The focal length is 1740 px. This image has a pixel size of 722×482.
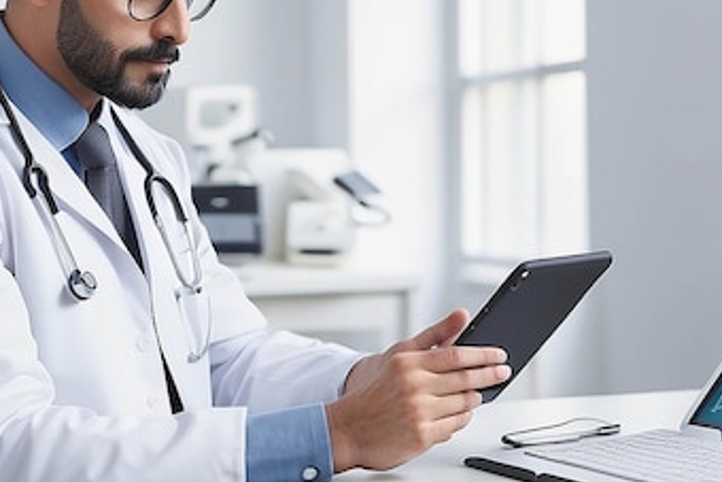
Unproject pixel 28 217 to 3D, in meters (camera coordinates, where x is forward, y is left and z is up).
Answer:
(1.64, 0.31, 0.02)

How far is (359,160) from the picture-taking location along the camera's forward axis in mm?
4338

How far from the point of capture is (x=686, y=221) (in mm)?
3002

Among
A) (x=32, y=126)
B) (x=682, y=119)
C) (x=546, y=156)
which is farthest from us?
(x=546, y=156)

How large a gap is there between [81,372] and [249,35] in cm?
302

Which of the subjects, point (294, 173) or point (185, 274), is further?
point (294, 173)

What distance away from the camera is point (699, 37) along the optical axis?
115 inches

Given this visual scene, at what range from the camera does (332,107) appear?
4494 millimetres

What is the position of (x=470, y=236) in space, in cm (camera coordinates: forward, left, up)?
(434, -27, 1)

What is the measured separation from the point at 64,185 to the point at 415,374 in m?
0.45

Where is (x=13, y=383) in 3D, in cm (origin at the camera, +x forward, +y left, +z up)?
(147, 29, -12)

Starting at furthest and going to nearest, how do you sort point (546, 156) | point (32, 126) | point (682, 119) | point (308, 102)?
1. point (308, 102)
2. point (546, 156)
3. point (682, 119)
4. point (32, 126)

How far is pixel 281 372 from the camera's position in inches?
73.6

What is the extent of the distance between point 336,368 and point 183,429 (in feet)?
1.26

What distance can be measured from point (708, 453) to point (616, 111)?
1.84m

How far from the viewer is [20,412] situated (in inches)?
57.1

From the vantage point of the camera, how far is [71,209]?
66.5 inches

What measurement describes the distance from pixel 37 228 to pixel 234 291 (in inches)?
15.7

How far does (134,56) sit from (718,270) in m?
1.45

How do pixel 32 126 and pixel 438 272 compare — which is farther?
pixel 438 272

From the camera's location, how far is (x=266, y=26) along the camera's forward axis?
4580 millimetres

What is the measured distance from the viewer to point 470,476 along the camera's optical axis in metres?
1.48

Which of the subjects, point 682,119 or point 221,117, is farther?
point 221,117
